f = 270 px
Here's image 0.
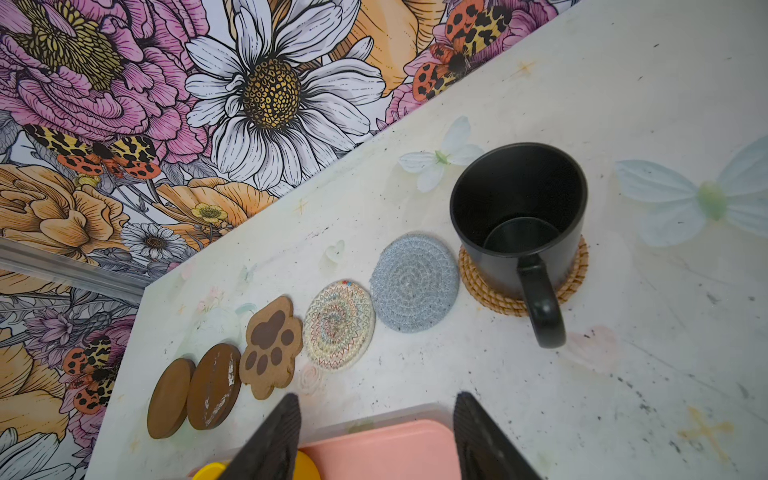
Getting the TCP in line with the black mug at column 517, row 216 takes 136 mm right and 3 mm up.
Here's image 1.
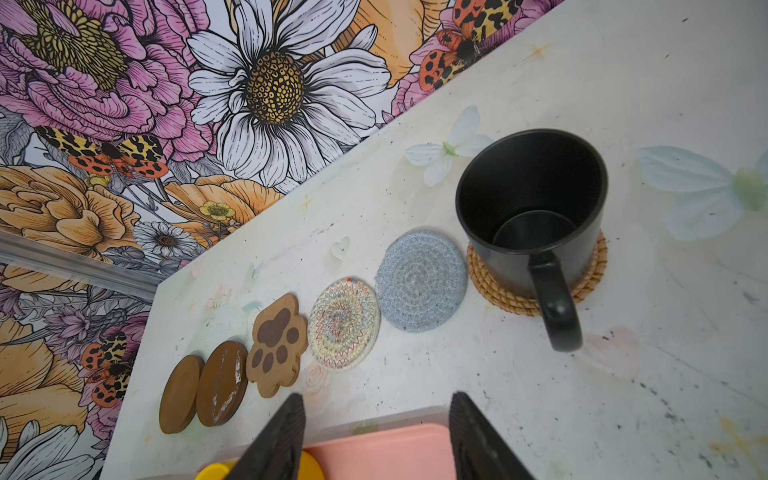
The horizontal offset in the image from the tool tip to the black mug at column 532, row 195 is 132 mm right.
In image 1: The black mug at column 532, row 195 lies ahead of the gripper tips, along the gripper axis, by 156 mm.
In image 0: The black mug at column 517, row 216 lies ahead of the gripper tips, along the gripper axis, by 178 mm.
